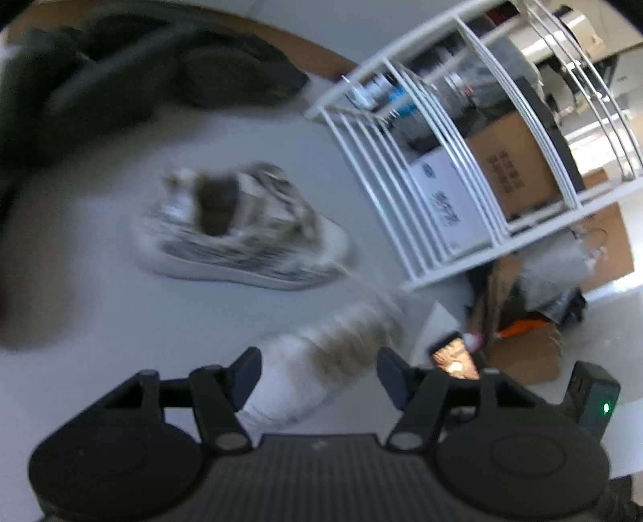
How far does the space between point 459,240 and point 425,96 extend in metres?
0.372

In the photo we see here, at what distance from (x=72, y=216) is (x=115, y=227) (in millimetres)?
55

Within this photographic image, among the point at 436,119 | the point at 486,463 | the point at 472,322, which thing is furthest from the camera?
the point at 472,322

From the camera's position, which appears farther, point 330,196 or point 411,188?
point 411,188

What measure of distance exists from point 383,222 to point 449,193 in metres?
0.231

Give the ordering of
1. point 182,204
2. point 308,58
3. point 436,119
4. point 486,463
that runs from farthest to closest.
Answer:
point 308,58, point 436,119, point 182,204, point 486,463

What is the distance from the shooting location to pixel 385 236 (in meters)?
0.591

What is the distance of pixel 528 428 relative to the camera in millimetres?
50

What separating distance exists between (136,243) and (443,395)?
0.311 metres

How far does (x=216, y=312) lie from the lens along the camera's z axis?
0.313 m

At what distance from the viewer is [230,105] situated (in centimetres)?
42.0

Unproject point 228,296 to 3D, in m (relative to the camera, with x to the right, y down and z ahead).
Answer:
(-0.105, 0.017, 0.329)

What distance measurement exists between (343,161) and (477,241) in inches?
15.19

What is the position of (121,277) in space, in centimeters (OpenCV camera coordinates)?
(-20.1, -0.4, 25.2)

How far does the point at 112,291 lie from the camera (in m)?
0.242

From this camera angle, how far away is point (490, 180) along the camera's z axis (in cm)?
73.9

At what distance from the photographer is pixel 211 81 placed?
0.326m

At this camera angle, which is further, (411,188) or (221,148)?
(411,188)

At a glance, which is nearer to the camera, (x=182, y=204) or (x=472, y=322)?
(x=182, y=204)

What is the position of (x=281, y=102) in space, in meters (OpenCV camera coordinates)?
(-0.075, -0.345, 0.494)

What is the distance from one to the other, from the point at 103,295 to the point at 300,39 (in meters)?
0.644

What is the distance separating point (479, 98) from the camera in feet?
2.248

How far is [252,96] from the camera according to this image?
42.2 cm
